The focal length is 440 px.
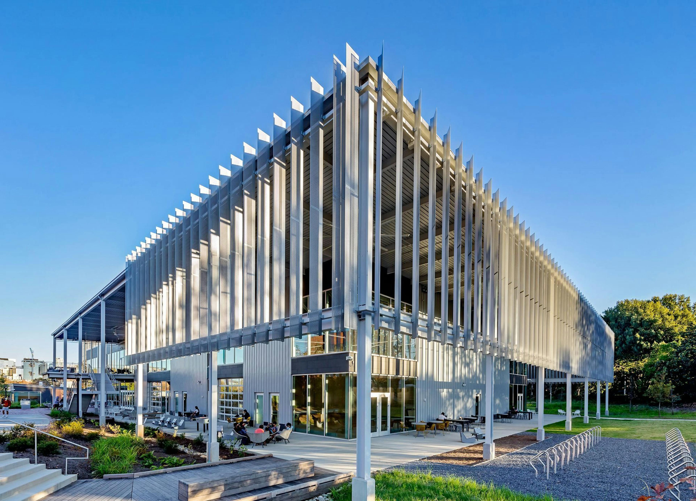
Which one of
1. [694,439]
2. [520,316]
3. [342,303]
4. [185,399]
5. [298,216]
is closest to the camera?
[342,303]

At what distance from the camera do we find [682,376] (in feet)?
155

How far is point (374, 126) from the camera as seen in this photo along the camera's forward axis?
37.0 feet

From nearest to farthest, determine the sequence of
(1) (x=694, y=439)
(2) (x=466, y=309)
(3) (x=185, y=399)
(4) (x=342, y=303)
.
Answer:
(4) (x=342, y=303)
(2) (x=466, y=309)
(1) (x=694, y=439)
(3) (x=185, y=399)

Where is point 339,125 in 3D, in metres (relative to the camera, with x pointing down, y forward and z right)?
(-3.01, 10.69, -0.20)

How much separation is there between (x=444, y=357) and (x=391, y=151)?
18262 mm

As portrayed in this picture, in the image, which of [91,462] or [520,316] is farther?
[520,316]

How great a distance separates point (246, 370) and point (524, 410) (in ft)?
89.8

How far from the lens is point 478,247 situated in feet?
51.0

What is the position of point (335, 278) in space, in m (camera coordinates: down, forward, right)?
(0.65, 10.38, -0.30)

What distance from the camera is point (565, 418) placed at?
3412 centimetres

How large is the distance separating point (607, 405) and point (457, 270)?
40518mm

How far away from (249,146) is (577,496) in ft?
43.6

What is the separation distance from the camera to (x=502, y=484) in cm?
1160

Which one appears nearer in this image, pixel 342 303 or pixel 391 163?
pixel 342 303

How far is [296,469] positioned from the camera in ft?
37.5

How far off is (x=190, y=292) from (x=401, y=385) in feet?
40.2

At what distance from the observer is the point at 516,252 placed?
18891 millimetres

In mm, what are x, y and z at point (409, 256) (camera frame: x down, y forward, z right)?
(329, 24453, 3366)

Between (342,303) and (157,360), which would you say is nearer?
(342,303)

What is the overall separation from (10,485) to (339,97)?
11.6m

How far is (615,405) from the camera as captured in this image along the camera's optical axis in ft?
175

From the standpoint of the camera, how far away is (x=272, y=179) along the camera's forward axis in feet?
44.0
